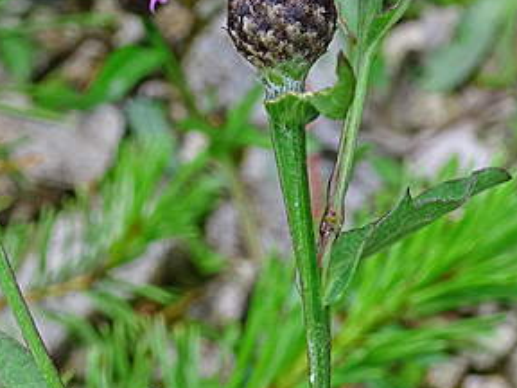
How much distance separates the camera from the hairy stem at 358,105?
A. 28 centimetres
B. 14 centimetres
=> B
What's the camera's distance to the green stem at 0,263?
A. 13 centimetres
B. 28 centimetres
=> A
